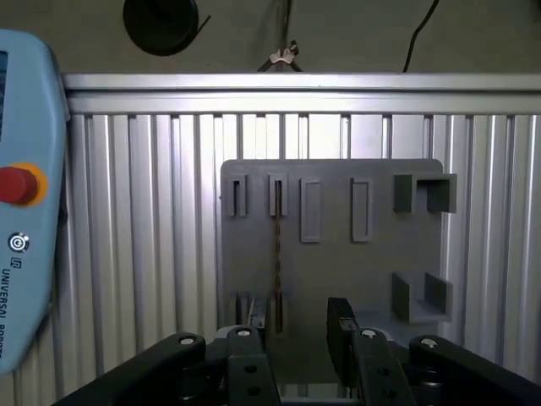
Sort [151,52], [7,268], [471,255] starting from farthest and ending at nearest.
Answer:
[151,52], [471,255], [7,268]

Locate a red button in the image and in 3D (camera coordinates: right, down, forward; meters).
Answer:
[17,185], at (-0.199, -0.016, 0.259)

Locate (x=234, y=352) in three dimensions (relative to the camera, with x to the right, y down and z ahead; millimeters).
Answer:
(-11, 44, 101)

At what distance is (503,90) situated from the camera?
0.314 meters

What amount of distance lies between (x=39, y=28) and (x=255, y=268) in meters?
1.249

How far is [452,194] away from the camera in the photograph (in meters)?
0.276

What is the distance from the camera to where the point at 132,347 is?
320 mm

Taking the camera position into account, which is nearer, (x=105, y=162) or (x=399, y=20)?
(x=105, y=162)

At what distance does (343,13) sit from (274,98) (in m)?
0.969

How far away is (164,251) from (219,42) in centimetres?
96.4

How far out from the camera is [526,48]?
3.642ft

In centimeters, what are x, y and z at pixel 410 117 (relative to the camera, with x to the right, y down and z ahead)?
(13.1, -8.3, 31.3)

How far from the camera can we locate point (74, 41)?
1083 millimetres

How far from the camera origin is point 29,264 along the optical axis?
28.1 centimetres

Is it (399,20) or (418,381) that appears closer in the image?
(418,381)

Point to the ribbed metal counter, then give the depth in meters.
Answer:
(128, 212), 0.312 meters

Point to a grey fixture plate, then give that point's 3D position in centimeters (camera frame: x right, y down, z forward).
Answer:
(372, 271), at (9.6, 6.1, 31.5)

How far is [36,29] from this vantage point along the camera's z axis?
1.083 m

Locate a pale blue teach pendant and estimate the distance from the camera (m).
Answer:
[25, 212], 0.277 m

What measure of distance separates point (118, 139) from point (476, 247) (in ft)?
1.169

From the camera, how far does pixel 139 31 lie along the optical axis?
3.441ft
